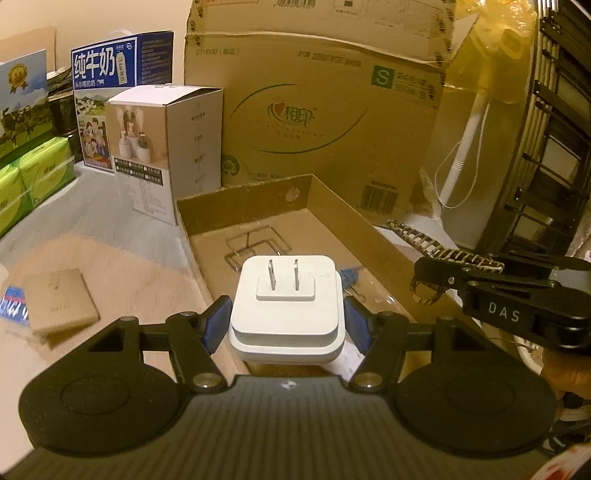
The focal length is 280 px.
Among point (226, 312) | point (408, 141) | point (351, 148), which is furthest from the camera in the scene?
point (351, 148)

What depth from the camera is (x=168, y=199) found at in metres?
0.357

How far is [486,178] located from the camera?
2.674 ft

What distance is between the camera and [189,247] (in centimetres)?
26.8

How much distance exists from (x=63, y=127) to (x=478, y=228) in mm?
1389

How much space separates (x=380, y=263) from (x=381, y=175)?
140mm

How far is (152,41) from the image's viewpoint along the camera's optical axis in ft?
1.072

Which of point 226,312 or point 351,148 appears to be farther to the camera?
point 351,148

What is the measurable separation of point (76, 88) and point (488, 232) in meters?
1.239

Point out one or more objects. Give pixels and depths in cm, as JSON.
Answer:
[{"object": "shallow cardboard tray", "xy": [334, 207], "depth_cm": 38.9}, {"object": "white carton", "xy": [168, 148], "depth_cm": 31.0}, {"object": "small brown card box", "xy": [59, 295], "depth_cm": 22.9}, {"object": "fan stand", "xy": [462, 163], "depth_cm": 73.2}, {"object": "white power adapter", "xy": [285, 303], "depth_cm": 13.0}, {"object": "blue binder clip", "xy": [349, 275], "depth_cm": 33.2}]

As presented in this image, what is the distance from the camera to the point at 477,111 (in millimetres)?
625

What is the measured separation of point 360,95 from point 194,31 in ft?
0.917

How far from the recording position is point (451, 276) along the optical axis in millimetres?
162

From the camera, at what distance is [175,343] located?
7.7cm

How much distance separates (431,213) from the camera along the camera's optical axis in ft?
1.650

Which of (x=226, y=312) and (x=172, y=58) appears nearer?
(x=226, y=312)

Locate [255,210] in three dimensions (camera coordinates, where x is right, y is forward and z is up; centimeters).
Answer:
(-4.8, 39.9, 3.4)

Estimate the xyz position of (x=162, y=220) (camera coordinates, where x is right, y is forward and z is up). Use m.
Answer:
(-0.190, 0.386, 0.021)
